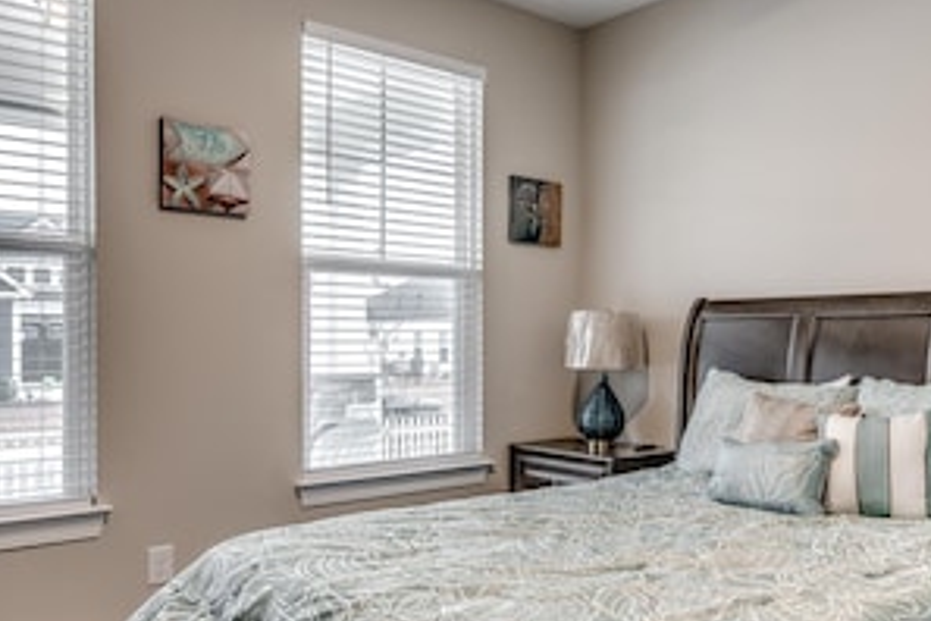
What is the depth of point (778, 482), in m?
2.670
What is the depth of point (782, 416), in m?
2.879
